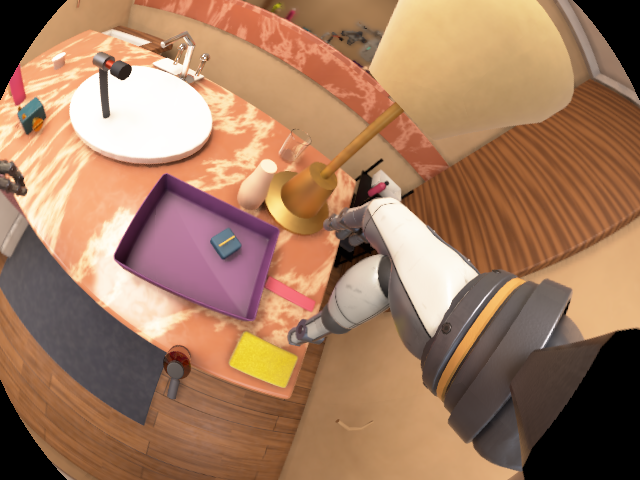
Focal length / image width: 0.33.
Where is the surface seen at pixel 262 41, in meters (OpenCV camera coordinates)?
(-0.354, -1.221, 0.847)

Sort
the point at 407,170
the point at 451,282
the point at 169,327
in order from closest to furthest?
the point at 451,282
the point at 169,327
the point at 407,170

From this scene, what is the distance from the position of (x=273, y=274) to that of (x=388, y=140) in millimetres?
1194

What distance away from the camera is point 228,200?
456mm

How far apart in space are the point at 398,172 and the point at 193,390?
1933 mm

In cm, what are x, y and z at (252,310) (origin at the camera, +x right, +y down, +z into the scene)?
(-12.7, 13.3, 36.8)

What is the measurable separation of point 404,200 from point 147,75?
5.398ft

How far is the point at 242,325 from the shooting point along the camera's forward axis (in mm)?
377

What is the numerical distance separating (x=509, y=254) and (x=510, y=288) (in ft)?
2.927

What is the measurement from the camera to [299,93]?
1.136 metres

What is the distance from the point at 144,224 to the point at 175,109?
13.42 inches

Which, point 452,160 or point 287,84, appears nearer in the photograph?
point 287,84

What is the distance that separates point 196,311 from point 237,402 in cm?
101.9

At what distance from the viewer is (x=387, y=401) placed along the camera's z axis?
2.399ft

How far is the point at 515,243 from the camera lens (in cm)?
59.2

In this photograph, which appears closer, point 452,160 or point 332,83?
point 332,83

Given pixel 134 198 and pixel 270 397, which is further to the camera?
pixel 270 397

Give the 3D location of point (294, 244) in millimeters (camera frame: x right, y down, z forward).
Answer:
(-63, 11, 519)

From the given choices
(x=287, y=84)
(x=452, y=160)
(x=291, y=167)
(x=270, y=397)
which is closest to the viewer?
(x=291, y=167)

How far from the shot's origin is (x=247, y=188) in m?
0.425

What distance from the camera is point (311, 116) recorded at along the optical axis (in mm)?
1257

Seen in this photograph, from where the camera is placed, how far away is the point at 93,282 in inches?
8.71

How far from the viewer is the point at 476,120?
0.194 meters
